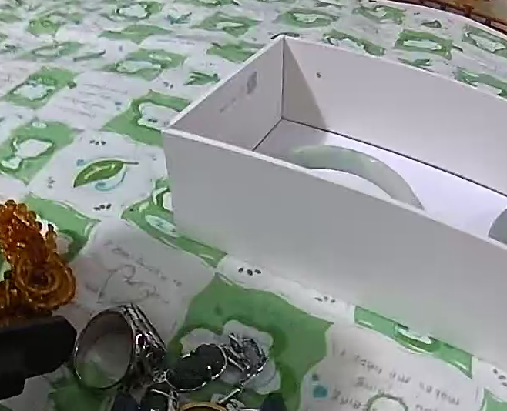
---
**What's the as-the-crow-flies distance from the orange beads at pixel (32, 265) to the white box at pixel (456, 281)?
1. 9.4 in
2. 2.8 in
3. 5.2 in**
3

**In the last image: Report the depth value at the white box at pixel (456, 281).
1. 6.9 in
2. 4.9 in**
2

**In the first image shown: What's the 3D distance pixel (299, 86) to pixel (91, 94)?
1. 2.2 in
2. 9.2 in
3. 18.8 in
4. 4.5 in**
4

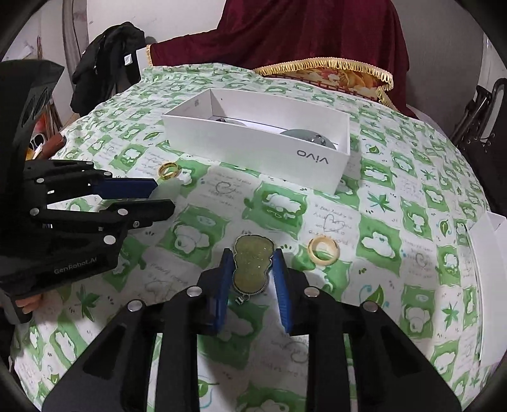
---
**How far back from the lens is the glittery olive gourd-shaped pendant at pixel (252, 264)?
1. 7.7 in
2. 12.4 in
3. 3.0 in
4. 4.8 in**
4

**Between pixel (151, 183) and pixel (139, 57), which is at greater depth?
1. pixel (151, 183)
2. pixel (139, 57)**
2

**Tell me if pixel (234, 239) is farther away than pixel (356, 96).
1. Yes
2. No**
2

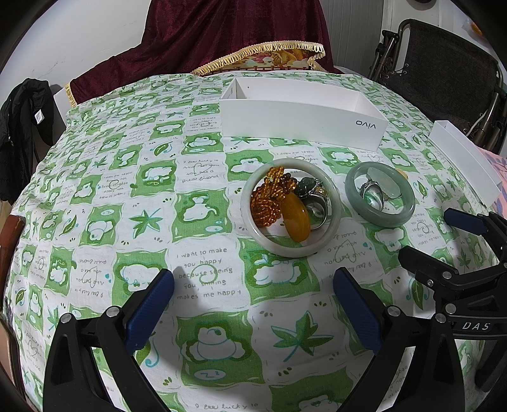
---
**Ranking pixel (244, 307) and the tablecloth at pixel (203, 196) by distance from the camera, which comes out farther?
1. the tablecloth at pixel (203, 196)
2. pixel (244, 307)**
1

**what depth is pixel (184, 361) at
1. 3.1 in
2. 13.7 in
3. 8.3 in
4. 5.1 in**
1

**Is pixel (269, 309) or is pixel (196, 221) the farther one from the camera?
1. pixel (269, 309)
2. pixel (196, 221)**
2

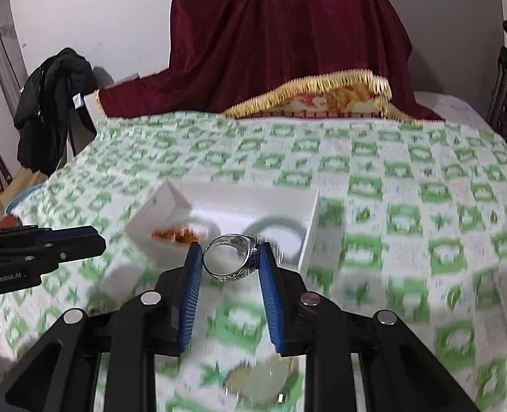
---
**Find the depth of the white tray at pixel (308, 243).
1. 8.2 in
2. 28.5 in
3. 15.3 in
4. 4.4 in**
1

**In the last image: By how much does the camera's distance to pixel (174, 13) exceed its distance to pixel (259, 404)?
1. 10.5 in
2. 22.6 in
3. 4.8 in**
1

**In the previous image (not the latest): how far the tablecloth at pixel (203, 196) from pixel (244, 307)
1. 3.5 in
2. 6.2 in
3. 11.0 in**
1

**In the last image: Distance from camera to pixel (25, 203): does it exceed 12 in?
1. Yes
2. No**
1

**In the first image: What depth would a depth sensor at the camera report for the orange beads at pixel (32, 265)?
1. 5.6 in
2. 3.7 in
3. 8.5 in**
1

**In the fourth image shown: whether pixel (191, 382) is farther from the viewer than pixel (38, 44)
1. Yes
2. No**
2

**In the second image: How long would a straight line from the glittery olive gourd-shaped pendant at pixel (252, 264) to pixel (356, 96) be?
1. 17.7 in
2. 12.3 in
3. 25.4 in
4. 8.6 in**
1

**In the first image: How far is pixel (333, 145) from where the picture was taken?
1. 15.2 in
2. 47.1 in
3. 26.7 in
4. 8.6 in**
4

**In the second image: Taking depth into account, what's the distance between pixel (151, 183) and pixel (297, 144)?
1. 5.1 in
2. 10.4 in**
1

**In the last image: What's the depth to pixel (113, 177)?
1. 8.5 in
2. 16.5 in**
2

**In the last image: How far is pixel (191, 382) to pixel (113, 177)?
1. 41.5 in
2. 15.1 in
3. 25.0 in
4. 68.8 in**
2

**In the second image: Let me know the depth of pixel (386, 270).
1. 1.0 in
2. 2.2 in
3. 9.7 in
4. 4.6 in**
4

